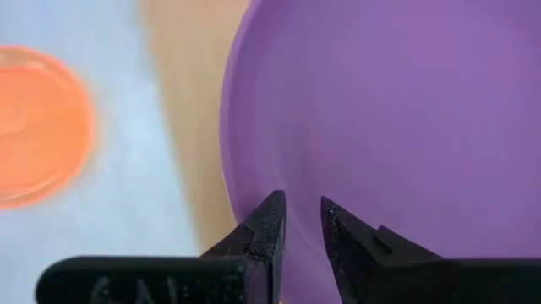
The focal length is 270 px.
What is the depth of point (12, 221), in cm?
25.5
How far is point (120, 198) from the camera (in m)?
0.269
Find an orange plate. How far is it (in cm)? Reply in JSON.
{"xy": [46, 109], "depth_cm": 26.7}
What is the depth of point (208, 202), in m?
0.276
